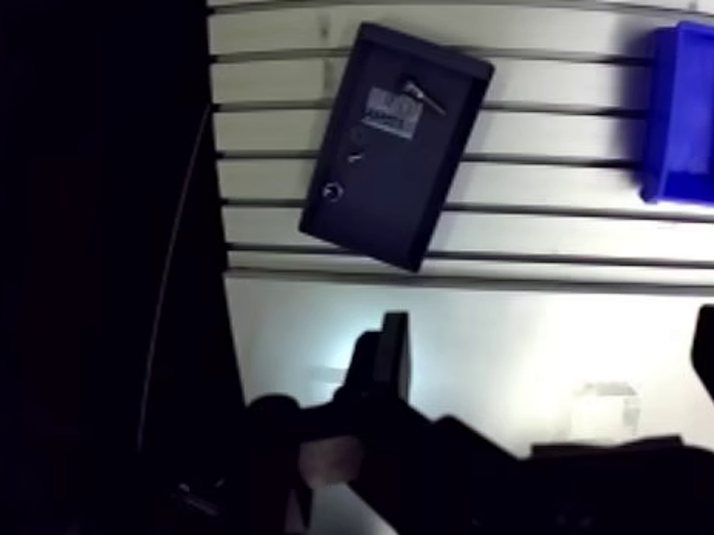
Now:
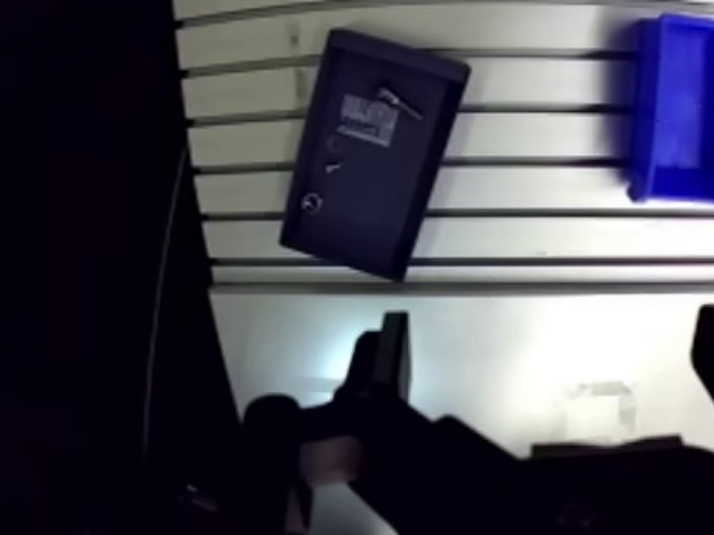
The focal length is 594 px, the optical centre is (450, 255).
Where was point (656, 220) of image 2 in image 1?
[666, 223]
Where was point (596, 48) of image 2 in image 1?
[615, 54]
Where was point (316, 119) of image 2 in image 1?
[342, 109]
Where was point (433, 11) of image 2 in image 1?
[460, 11]
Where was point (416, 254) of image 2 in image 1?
[432, 247]
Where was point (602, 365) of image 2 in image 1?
[608, 364]
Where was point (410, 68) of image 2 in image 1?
[435, 64]
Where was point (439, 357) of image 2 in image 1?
[449, 350]
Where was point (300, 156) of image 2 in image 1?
[324, 145]
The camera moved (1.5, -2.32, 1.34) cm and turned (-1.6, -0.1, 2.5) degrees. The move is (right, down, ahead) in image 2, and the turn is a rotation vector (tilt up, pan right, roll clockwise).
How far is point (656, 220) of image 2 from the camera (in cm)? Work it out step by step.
Match in image 1: (666, 223)
Lens distortion: too large to triangulate
Depth ~ 54.9 cm
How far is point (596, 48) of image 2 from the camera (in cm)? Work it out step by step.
Match in image 1: (615, 54)
Lens distortion: too large to triangulate
Depth ~ 49.2 cm
